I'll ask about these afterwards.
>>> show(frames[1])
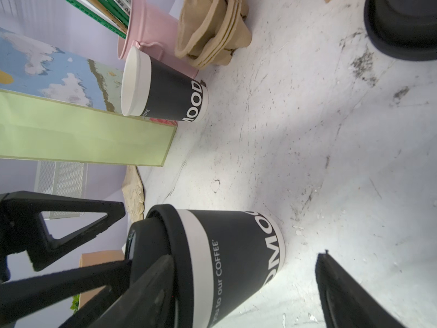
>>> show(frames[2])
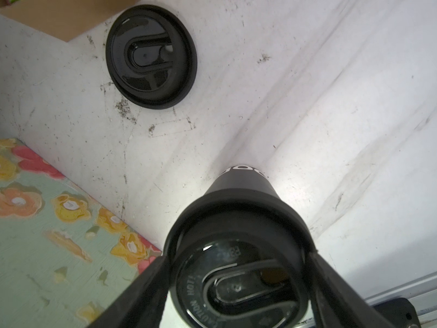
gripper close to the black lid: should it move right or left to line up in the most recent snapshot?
left
